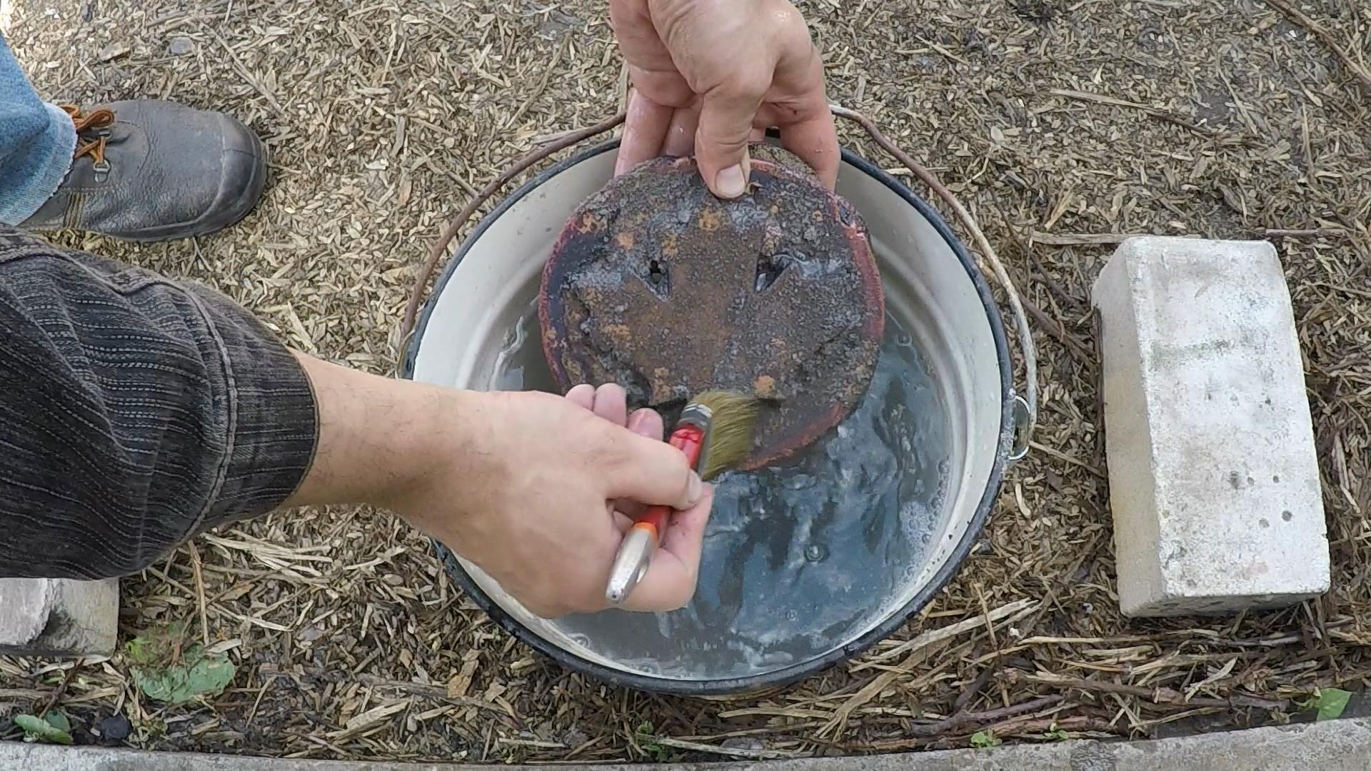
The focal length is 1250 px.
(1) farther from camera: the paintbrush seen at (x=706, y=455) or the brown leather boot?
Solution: brown leather boot
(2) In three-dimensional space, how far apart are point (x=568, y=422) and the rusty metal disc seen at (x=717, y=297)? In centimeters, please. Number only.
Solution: 15.6
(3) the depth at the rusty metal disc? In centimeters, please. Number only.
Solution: 67.8
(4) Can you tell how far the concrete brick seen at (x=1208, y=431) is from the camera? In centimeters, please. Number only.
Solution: 75.7
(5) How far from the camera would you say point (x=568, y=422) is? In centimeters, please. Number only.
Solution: 55.3
